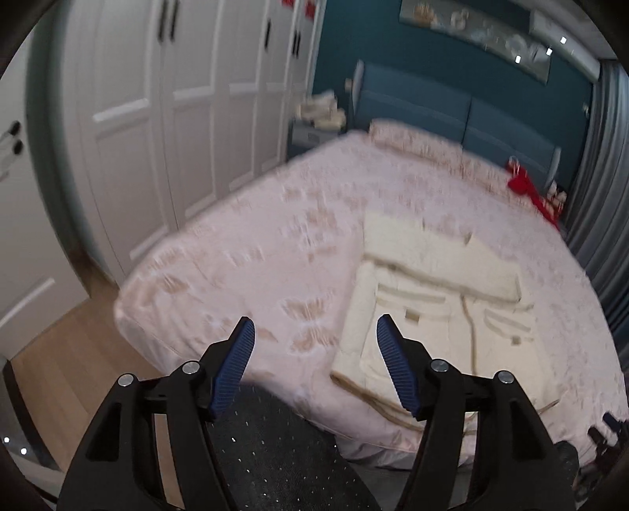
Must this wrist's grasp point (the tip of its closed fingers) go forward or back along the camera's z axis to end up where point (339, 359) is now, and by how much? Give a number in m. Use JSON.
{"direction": "forward", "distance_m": 0.196}

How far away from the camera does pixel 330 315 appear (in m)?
0.41

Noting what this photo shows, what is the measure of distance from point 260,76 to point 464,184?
144.6 centimetres

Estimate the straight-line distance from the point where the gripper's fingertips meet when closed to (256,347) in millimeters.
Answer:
250

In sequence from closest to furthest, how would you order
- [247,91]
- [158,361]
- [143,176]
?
[158,361] → [143,176] → [247,91]

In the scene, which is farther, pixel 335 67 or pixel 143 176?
pixel 335 67

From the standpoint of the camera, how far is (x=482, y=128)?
137.6cm

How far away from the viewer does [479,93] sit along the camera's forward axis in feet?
4.20

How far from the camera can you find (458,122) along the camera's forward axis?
1.44 metres

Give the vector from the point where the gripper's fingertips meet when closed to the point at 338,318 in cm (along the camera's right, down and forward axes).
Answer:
(4.2, 7.4, 28.0)

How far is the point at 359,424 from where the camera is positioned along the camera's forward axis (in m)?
0.28

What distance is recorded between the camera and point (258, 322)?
375mm

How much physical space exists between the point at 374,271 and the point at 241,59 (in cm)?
136.3

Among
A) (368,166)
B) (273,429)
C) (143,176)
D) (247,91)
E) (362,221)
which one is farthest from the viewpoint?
(247,91)

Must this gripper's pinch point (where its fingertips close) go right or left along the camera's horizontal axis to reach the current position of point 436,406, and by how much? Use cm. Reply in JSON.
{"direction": "right", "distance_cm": 3.7}

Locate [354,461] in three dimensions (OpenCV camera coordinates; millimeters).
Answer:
(64, 327, 279)

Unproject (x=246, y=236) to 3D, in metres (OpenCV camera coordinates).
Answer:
(-0.156, -0.044, 0.542)

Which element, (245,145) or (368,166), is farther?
(245,145)

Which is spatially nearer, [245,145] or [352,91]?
[245,145]

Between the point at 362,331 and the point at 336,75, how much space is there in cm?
220.7

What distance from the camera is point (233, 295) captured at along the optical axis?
40.7 centimetres

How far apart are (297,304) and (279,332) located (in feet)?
0.23

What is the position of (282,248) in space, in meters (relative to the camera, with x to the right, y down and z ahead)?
(-0.070, -0.016, 0.531)

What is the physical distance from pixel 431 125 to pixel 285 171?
4.512 feet

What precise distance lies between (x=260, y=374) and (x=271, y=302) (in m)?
0.13

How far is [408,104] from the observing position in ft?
4.93

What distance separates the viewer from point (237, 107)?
3.934 ft
